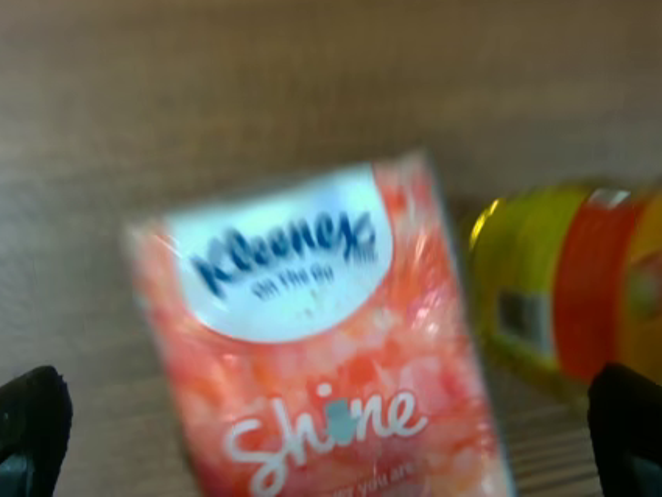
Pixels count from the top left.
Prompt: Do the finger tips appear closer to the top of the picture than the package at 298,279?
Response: No.

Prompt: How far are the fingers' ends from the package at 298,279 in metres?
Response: About 0.028m.

